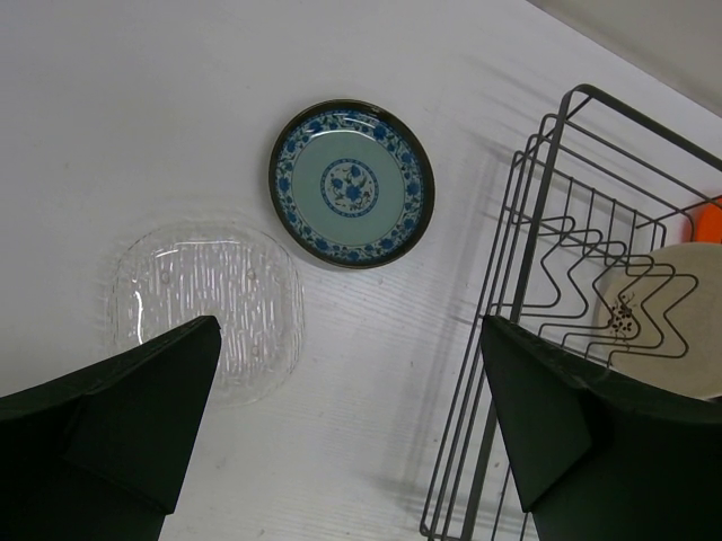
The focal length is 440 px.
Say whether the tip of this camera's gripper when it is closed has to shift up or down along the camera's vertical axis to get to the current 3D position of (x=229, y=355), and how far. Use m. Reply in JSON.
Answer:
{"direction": "down", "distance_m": 0.046}

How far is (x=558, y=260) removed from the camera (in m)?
0.461

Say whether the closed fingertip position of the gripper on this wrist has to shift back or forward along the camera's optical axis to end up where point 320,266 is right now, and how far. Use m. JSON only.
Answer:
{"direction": "forward", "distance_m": 0.231}

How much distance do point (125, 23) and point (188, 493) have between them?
0.372 m

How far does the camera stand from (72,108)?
331mm

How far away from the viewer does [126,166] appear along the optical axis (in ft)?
1.112

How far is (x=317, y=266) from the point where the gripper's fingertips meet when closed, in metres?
0.234

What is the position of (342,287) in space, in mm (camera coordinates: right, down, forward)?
(-19, 10, 384)

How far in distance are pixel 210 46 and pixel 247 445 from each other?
1.083 ft

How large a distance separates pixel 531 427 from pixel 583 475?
0.94 inches

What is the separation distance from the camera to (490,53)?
46.0cm

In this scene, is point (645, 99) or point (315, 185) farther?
point (645, 99)

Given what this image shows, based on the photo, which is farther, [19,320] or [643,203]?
[643,203]

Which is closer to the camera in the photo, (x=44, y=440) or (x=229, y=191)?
(x=44, y=440)

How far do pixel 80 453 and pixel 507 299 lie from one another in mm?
407

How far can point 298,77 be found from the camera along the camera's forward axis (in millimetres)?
390

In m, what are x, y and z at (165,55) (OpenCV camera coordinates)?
(-0.162, -0.180, 0.356)

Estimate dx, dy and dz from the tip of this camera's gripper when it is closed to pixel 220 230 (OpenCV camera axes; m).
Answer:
(-0.110, -0.054, 0.206)

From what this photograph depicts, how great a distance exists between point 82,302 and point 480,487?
308 mm

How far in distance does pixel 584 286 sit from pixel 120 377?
474 millimetres

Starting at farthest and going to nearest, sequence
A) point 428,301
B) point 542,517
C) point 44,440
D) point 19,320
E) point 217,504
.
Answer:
point 428,301, point 217,504, point 19,320, point 542,517, point 44,440

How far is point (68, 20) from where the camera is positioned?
0.336 meters

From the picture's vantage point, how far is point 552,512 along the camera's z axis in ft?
0.301

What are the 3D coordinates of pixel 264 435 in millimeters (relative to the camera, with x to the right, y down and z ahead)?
(-80, 127, 352)

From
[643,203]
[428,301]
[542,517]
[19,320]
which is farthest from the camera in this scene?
[643,203]

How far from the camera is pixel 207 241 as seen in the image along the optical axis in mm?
352

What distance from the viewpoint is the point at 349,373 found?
0.379 meters
